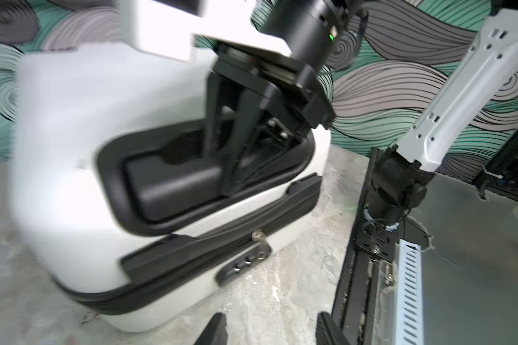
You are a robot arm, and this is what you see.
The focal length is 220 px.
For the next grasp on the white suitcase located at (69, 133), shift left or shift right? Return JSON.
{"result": "left"}
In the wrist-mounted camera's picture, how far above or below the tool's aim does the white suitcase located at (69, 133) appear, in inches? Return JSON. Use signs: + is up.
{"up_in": 1.8}
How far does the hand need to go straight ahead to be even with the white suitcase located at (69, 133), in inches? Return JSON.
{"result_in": 4.5}
